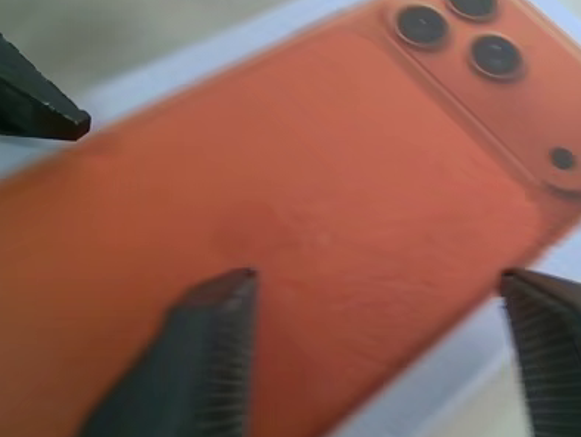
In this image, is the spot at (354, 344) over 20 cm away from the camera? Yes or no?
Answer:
No
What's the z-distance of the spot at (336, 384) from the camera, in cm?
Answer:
Estimated at 11 cm.
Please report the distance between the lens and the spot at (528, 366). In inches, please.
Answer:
3 in or so.
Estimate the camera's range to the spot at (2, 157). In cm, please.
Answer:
About 13 cm from the camera.
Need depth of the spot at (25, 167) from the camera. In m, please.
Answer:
0.13 m, roughly.
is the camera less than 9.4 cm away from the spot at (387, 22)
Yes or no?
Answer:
No
